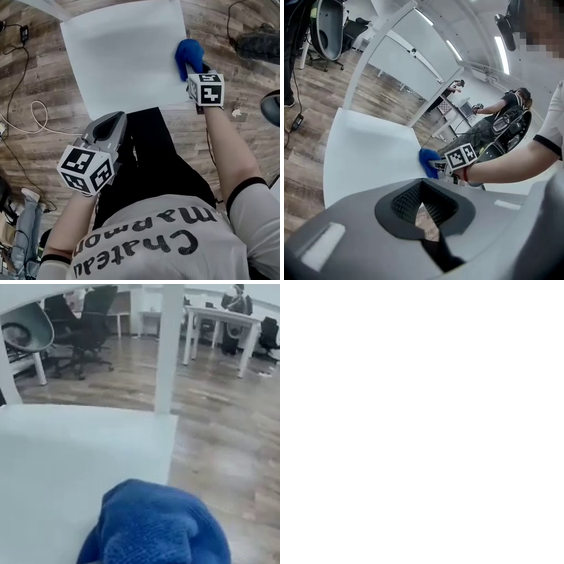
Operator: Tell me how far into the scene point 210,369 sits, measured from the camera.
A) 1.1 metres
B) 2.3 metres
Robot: B
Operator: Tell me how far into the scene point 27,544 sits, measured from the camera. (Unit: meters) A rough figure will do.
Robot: 0.1 metres.
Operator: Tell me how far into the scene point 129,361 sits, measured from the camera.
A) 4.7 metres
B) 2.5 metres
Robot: B
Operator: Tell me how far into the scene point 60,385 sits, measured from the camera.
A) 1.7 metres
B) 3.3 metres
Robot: A
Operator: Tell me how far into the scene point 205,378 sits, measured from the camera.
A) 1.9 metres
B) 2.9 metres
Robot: A
